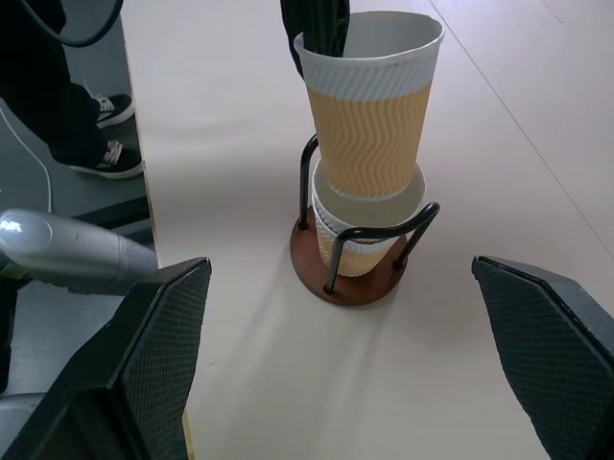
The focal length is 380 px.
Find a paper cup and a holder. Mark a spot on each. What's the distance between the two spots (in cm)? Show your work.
Paper cup: at (367, 93), depth ~ 16.6 cm
Holder: at (363, 289), depth ~ 30.7 cm
Gap in the image plane ~ 11.1 cm
Depth gap = 30.7 - 16.6 = 14.1 cm
Total distance = sqrt(gap in the image plane**2 + depth gap**2) = sqrt(11.1**2 + 14.1**2) = 17.9 cm
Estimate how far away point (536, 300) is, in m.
0.08
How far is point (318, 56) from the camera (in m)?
0.16
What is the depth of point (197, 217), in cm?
34.9
